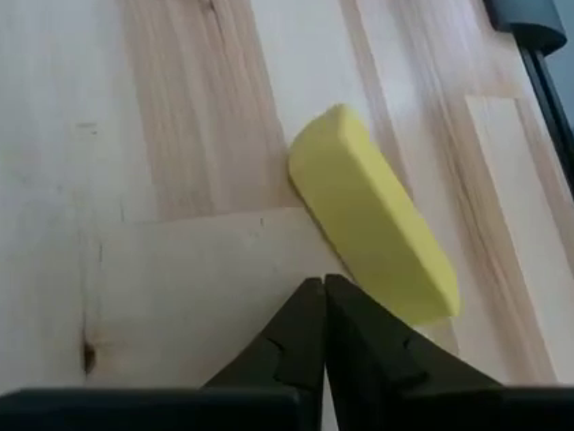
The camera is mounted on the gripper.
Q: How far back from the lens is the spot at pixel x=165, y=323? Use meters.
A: 0.096 meters.
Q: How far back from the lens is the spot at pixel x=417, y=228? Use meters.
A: 0.112 meters.
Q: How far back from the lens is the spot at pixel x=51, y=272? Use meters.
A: 0.087 meters.
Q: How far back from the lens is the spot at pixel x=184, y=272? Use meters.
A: 0.101 meters.
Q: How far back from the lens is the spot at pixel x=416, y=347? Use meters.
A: 0.069 meters.
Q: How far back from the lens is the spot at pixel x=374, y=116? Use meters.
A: 0.149 meters.
